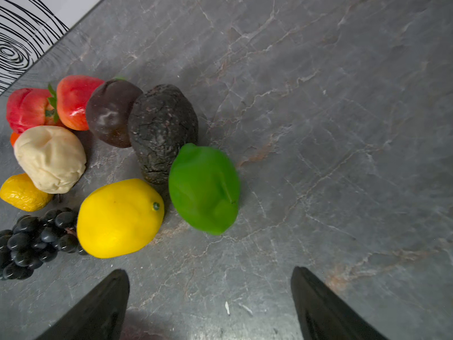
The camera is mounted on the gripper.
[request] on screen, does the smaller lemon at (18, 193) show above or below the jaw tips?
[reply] above
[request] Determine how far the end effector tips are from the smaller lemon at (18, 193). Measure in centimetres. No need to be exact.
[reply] 29
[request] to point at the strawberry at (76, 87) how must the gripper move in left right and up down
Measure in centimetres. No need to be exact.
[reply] left: 15 and up: 7
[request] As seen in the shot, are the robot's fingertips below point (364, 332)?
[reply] no
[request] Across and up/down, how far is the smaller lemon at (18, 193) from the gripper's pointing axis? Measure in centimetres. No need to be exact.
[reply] left: 25 and down: 5
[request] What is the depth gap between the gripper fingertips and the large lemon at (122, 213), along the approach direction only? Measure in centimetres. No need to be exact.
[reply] 6
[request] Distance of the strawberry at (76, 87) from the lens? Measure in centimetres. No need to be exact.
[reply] 21
